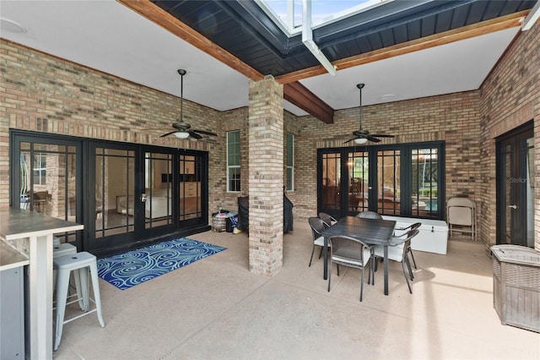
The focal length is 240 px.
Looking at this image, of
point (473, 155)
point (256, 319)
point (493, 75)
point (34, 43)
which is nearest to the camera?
point (256, 319)

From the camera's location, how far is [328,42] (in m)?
2.95

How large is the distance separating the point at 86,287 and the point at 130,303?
52 centimetres

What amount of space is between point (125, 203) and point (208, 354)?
3.94m

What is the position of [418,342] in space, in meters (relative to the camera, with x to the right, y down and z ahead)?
(1.41, 1.53, 2.24)

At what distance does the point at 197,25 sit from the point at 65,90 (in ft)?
9.80

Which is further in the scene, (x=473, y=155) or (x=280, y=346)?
(x=473, y=155)

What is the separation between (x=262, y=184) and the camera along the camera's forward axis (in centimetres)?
374

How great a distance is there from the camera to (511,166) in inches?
162

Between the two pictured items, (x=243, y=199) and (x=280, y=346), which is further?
(x=243, y=199)

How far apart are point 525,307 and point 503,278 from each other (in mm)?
298

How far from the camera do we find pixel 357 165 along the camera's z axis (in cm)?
695

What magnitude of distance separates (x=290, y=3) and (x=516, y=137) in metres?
4.18

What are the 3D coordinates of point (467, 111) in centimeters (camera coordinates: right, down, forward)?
(458, -160, 551)

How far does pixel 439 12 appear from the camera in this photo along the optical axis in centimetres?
234

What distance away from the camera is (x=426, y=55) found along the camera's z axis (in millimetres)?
3785

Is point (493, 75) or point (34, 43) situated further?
point (493, 75)

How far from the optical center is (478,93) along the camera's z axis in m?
5.37

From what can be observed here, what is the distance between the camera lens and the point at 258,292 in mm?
3172

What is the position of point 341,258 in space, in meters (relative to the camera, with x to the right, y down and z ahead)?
(0.97, 1.06, 3.23)

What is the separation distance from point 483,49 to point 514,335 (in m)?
3.90

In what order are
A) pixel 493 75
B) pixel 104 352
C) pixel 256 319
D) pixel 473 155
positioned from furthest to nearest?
pixel 473 155 → pixel 493 75 → pixel 256 319 → pixel 104 352

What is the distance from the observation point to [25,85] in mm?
3545
